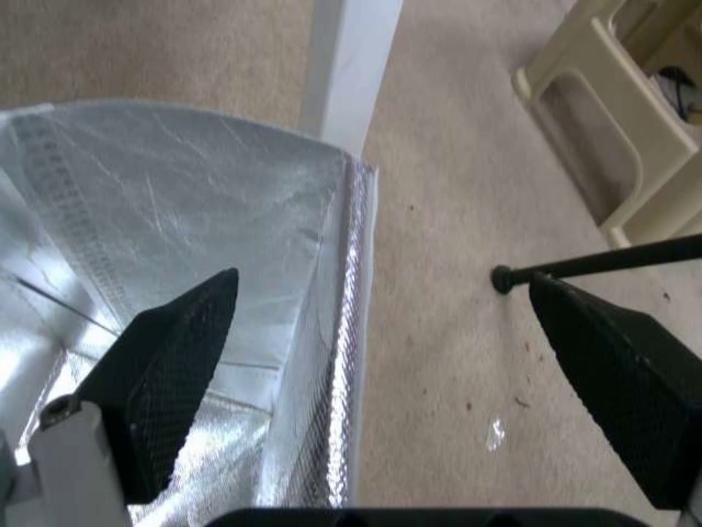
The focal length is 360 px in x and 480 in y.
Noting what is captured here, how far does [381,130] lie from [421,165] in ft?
0.228

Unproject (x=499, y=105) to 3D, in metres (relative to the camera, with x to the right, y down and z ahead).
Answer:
(0.248, -0.206, 0.610)

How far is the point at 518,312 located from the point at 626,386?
1.262ft

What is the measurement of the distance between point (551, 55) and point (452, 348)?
51.4 cm

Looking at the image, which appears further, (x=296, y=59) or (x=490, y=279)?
(x=296, y=59)

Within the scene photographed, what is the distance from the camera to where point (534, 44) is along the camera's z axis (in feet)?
2.441

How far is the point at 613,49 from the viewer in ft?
1.856

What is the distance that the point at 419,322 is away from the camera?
400 mm

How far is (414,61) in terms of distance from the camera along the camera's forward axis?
0.610 metres

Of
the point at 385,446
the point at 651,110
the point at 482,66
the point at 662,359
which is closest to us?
the point at 662,359

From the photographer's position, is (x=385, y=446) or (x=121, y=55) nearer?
(x=385, y=446)

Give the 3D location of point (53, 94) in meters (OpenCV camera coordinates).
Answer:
(-0.347, -0.147, 0.403)

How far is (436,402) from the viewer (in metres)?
0.368

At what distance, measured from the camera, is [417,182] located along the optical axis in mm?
485

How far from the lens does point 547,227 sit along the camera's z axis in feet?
1.700

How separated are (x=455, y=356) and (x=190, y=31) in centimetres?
48.8

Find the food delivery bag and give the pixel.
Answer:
(219, 219)

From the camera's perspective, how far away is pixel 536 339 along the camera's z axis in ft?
1.413
